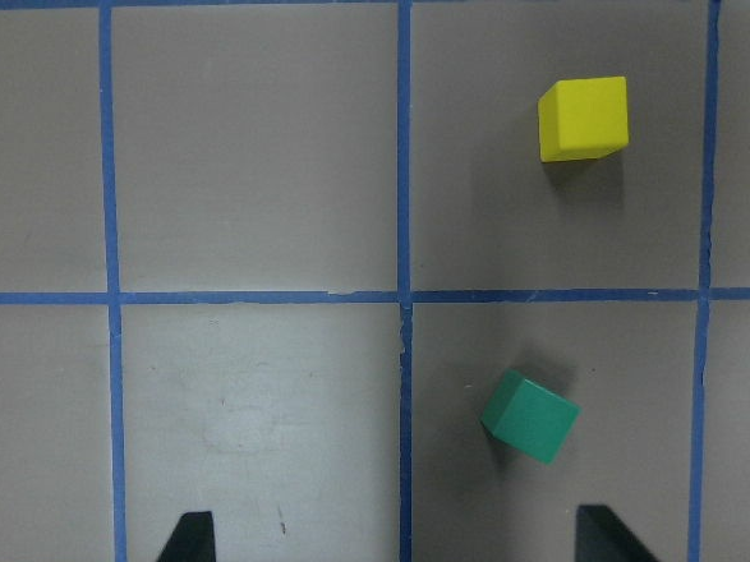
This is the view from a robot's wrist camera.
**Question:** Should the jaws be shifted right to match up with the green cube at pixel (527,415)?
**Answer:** yes

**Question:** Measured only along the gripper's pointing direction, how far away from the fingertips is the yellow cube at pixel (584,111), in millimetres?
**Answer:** 284

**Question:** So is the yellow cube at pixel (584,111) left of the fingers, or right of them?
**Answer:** right

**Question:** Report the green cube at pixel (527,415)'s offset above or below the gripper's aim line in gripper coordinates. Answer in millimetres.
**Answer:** down: 52

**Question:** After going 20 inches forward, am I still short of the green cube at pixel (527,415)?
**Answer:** no

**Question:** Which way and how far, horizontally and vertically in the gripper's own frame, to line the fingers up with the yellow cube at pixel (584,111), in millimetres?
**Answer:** right: 157, up: 167

